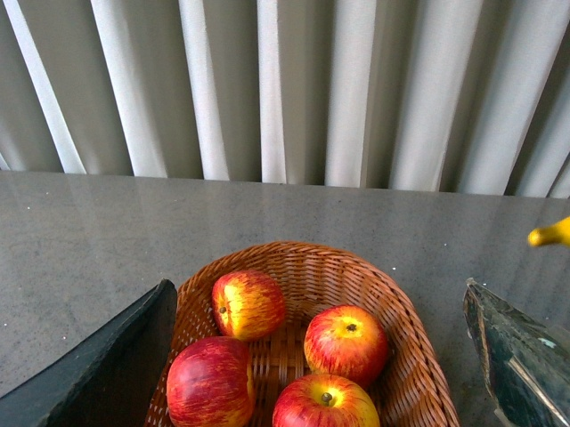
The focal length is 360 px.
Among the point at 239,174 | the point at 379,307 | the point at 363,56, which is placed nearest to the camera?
the point at 379,307

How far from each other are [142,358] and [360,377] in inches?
9.17

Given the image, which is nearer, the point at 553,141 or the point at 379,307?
the point at 379,307

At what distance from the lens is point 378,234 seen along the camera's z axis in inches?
21.61

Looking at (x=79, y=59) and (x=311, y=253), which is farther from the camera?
(x=79, y=59)

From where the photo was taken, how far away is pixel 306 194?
65.5 centimetres

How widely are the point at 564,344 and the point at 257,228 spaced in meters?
0.50

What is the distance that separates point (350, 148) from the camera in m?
0.64

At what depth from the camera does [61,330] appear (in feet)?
1.28

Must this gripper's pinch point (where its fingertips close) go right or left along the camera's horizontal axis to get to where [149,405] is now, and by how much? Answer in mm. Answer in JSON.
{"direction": "left", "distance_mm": 42}

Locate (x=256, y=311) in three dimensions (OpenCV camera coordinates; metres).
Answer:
(-0.025, 0.082, 0.314)

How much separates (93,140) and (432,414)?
0.71m

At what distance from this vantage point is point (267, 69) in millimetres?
563

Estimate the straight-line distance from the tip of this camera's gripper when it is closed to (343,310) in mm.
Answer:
217

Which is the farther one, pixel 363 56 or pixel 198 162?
pixel 198 162

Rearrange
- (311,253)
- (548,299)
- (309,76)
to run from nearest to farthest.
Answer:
1. (311,253)
2. (548,299)
3. (309,76)

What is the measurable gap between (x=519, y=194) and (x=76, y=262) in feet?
2.52

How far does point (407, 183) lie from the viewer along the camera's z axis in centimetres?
67.3

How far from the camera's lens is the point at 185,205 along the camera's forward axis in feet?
2.06

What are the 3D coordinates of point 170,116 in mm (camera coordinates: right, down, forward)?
(-213, -192, 665)

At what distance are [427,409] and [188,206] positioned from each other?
0.48m

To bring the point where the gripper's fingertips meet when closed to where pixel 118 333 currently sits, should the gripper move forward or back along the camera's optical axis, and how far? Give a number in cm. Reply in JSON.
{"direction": "back", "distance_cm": 2.7}

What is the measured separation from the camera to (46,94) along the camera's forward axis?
0.61 m

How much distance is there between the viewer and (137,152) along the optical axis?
686mm

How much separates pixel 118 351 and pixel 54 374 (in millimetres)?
11

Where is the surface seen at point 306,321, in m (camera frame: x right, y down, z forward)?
(0.024, 0.109, 0.378)

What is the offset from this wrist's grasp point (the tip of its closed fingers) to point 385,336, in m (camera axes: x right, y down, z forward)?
(0.076, 0.077, 0.195)
